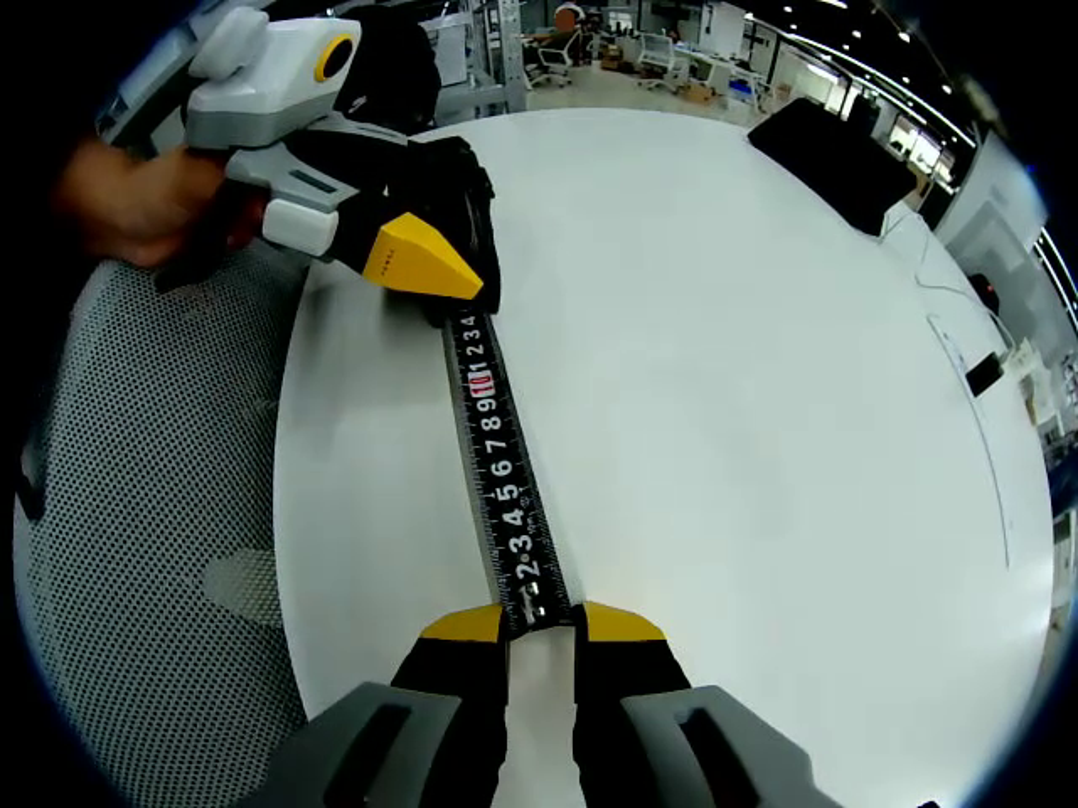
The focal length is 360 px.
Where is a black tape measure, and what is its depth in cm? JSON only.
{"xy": [511, 520], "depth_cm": 12.0}
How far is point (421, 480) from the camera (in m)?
0.149
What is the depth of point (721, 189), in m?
0.248
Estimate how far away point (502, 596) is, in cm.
10.8
